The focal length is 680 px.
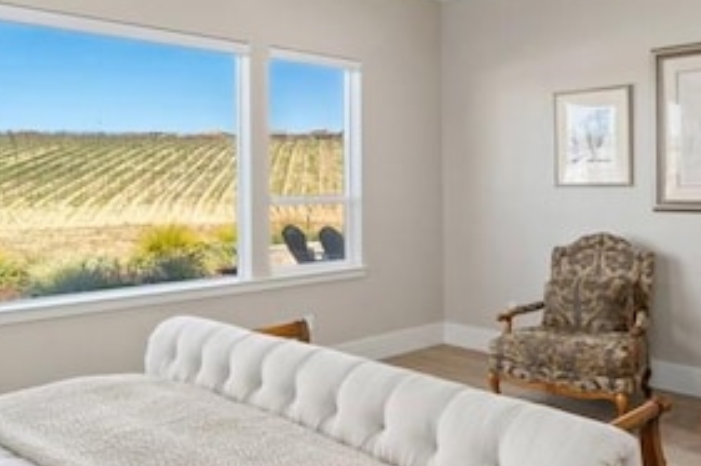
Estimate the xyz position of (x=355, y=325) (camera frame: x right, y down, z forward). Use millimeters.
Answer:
(55, 682, 5196)

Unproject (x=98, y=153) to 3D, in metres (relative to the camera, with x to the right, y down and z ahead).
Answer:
(-1.47, -0.48, 4.07)

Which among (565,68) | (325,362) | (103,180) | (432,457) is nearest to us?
(432,457)

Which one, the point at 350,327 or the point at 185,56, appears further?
the point at 350,327

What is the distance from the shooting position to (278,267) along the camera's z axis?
4806 millimetres

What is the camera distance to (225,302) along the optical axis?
4.44m

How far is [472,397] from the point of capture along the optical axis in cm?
173

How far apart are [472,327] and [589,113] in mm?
1978

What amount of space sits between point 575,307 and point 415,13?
107 inches

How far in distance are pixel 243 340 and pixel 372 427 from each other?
0.70 meters

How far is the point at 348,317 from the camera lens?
5.14 m

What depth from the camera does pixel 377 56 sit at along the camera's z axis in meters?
5.26

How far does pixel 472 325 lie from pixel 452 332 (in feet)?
0.70

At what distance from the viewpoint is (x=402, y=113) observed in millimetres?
5491

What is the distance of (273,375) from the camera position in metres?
2.21

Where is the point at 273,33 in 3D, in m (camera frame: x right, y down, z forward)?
(-0.51, -1.37, 4.62)

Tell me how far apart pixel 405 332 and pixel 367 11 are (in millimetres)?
2554

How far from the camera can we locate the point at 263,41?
4.57 metres

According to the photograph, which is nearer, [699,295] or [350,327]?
[699,295]

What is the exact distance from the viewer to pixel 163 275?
433cm

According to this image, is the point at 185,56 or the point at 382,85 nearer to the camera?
the point at 185,56

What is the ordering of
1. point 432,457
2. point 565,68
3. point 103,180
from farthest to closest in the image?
point 565,68 → point 103,180 → point 432,457

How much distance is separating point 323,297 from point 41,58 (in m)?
2.38
